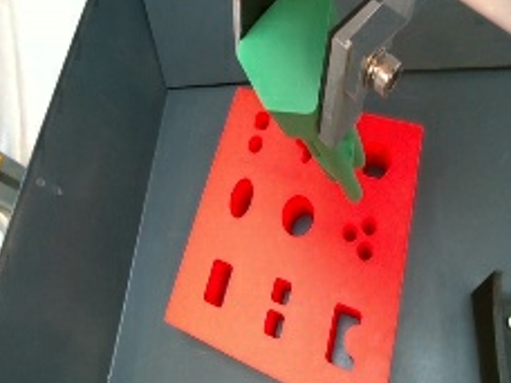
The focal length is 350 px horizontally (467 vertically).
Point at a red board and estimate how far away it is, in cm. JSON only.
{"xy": [350, 269], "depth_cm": 34.8}
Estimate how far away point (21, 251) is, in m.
0.357
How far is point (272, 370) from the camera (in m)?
0.334
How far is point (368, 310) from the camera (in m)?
0.332
